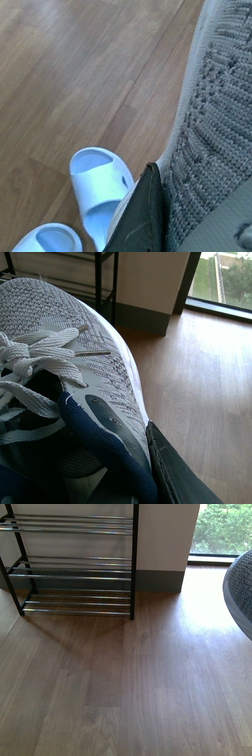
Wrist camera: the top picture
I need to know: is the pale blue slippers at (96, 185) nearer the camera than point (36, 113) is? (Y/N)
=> Y.
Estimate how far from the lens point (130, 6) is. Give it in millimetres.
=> 748 mm.
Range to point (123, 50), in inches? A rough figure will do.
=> 27 in.
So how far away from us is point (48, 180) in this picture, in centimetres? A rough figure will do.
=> 59 cm.
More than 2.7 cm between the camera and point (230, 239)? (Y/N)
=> Y.
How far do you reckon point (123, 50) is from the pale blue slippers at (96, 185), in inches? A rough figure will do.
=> 13 in.
